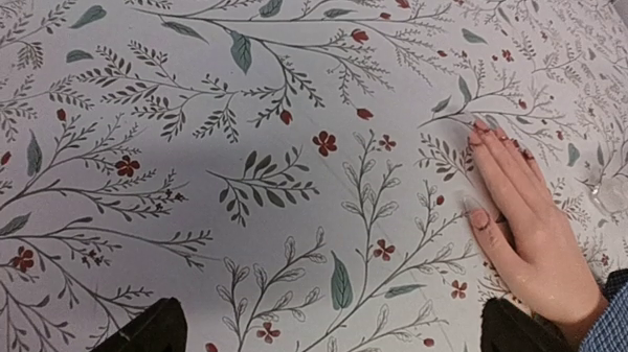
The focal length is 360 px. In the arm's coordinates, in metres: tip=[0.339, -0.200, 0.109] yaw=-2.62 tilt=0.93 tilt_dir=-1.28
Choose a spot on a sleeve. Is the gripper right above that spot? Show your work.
Sleeve: at (614, 344)
Where the gripper would land: (279, 313)
Gap right in the image ≈ 0.236 m
Gap up in the image ≈ -0.053 m
Image right, in the arm's axes = (cos(yaw), sin(yaw)) = (cos(-2.62), sin(-2.62)) = (-0.867, -0.498)
Image up, in the arm's axes = (-sin(yaw), cos(yaw)) = (0.498, -0.867)
Move = gap right × image right + gap up × image up = 0.236 × (-0.867, -0.498) + (-0.053) × (0.498, -0.867) = (-0.231, -0.072) m
New position = tip + move = (0.339, -0.200) + (-0.231, -0.072) = (0.108, -0.272) m
Length of the move = √((-0.231)² + (-0.072)²) = 0.242 m
Lined up (within 0.02 m)? 0.242 ≥ 0.02, so no
